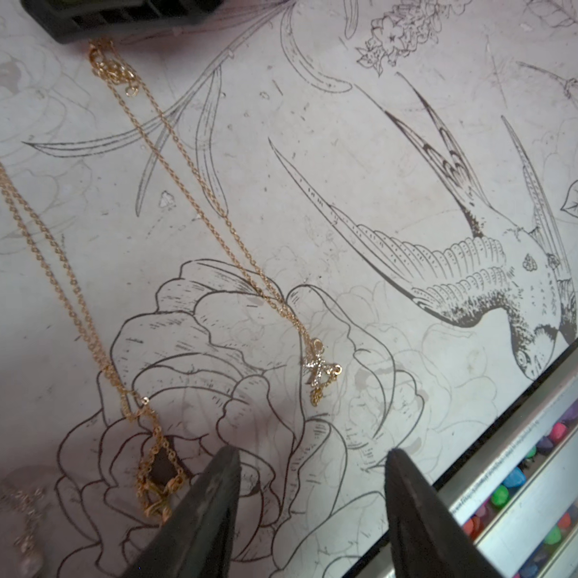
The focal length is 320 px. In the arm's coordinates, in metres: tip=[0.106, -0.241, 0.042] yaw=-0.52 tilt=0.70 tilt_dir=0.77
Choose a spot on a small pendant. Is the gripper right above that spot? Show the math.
Small pendant: at (320, 368)
Where the gripper would land: (294, 435)
Gap right in the picture ≈ 0.010 m
Gap up in the picture ≈ 0.024 m
Picture right, in the arm's axes = (cos(yaw), sin(yaw)) = (cos(-0.52), sin(-0.52)) = (0.868, -0.497)
Picture up, in the arm's axes = (-sin(yaw), cos(yaw)) = (0.497, 0.868)
Move = gap right × picture right + gap up × picture up = 0.010 × (0.868, -0.497) + 0.024 × (0.497, 0.868) = (0.021, 0.016) m
Target = tip + move = (0.106, -0.241) + (0.021, 0.016) = (0.127, -0.225) m
Length of the move = √(0.021² + 0.016²) = 0.026 m
Lined up (within 0.02 m)? 0.026 ≥ 0.02, so no
